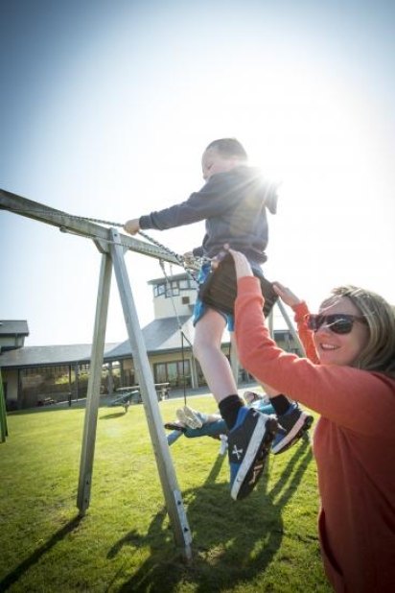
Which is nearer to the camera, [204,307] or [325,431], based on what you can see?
[325,431]

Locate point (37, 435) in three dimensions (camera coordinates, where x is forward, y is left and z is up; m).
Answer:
(10.70, 5.42, -4.71)

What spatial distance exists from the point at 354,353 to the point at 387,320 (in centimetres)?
22

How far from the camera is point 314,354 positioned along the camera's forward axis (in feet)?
7.40

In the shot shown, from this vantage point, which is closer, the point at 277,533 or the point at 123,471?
the point at 277,533

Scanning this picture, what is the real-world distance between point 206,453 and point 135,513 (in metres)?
2.55

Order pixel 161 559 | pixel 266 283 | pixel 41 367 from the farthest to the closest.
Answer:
pixel 41 367
pixel 161 559
pixel 266 283

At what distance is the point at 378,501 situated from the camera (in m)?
1.25

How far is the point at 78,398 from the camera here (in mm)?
29406

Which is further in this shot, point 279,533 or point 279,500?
point 279,500

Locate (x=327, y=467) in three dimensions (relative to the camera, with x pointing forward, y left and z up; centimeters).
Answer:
(141, -58, -77)

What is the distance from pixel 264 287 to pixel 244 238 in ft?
1.28

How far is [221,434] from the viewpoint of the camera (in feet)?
16.2

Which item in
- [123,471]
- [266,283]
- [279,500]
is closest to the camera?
[266,283]

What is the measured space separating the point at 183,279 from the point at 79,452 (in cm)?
2492

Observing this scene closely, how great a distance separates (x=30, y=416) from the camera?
17.9 m

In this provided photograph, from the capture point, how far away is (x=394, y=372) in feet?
4.55

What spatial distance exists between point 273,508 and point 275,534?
58 cm

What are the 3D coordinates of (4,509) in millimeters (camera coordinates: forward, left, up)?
(4332, 2657, -2920)

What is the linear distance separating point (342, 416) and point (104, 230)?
3.61 m

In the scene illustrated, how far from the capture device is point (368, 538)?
4.05ft

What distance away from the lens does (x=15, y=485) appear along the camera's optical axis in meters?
5.36

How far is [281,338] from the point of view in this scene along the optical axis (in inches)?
1296
